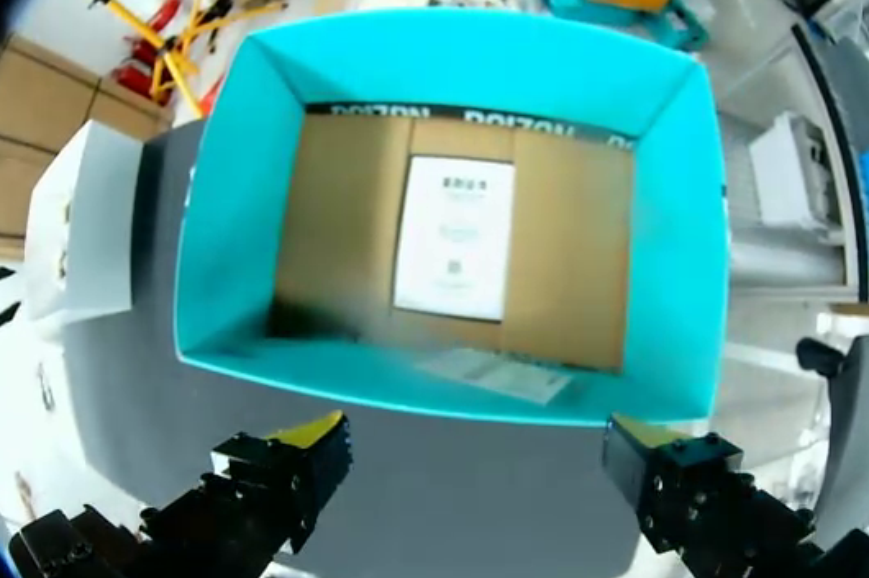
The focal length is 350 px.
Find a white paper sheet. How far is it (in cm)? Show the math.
Position in the image: (454, 236)
Endpoints: (446, 316), (461, 158)
Size in the image = sqrt((461 - 446)^2 + (316 - 158)^2) = 159 px
True size: about 16.4 cm
Distance = focal length * true size / size in the image = 350 * 16.4 / 159 = 36.1 cm
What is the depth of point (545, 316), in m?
0.342
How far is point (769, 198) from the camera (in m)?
0.379
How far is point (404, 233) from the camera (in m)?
0.342
